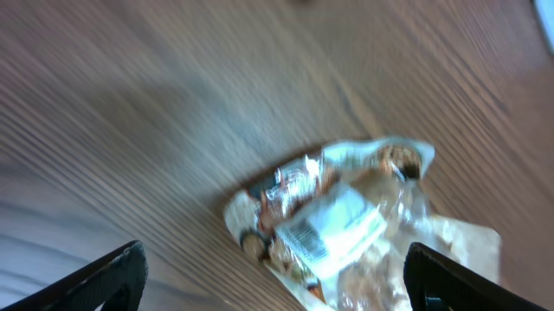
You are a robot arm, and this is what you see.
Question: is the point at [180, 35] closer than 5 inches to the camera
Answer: No

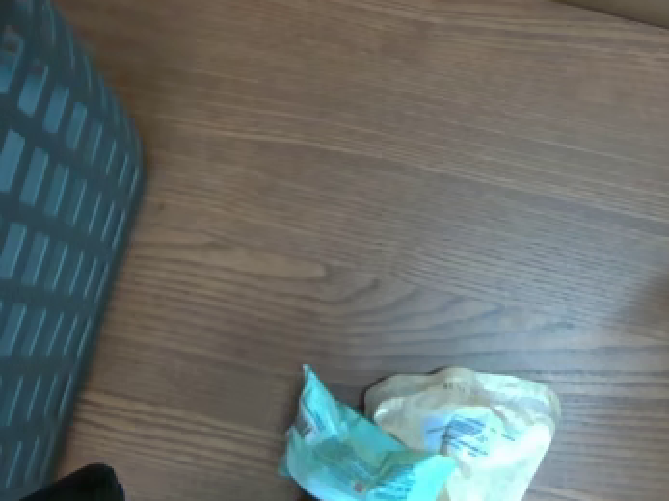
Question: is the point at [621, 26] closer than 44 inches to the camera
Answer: Yes

